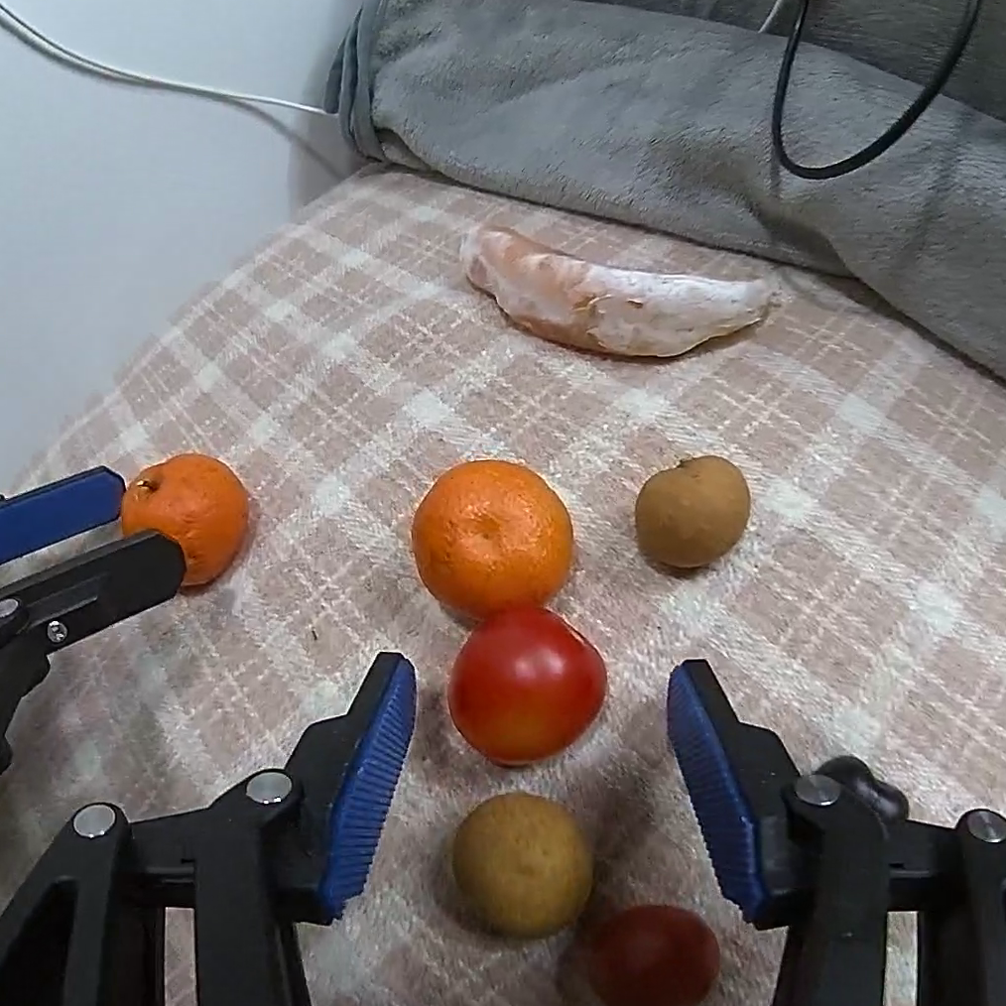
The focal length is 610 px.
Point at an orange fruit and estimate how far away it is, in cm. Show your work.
Location: (493, 532)
Edge pixels: (413, 553), (570, 519)
Apparent span = sqrt((570 - 413)^2 + (553 - 519)^2) = 161 px
Physical span: about 3.5 cm
Depth = focal length * physical span / apparent span = 610 * 3.5 / 161 = 13.3 cm
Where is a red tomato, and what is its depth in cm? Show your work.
Location: (527, 685)
Edge pixels: (466, 640), (580, 735)
Apparent span = sqrt((580 - 466)^2 + (735 - 640)^2) = 148 px
Physical span: about 3.0 cm
Depth = focal length * physical span / apparent span = 610 * 3.0 / 148 = 12.4 cm
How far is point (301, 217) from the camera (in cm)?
26.4
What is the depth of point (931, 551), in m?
0.134
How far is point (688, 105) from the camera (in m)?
0.176
